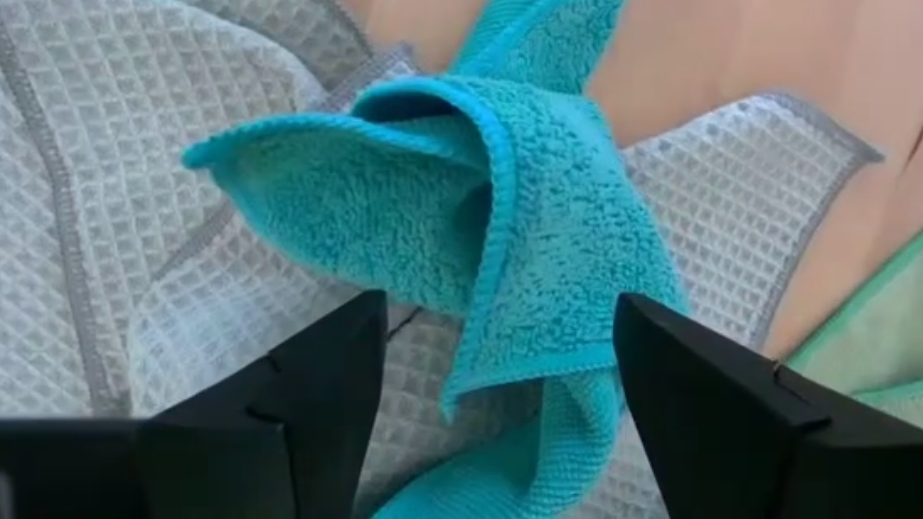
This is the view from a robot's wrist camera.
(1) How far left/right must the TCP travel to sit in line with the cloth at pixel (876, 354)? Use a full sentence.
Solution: The lateral offset of the cloth at pixel (876, 354) from the gripper fingertips is 0.181 meters right.
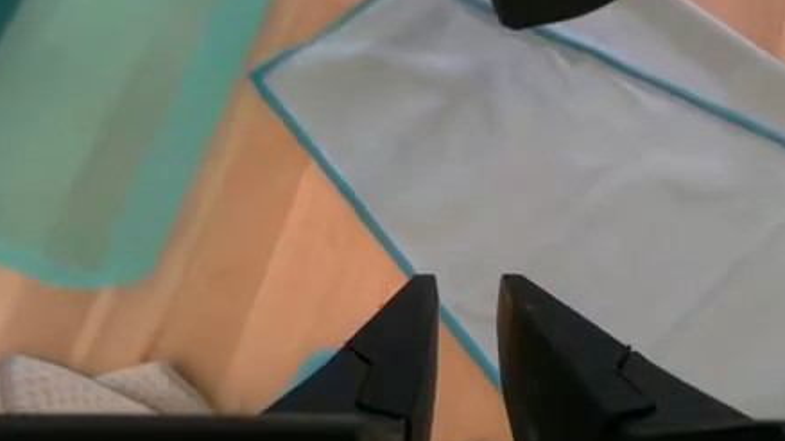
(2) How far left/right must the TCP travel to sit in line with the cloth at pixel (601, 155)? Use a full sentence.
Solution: The lateral offset of the cloth at pixel (601, 155) from the gripper fingertips is 0.110 meters right.
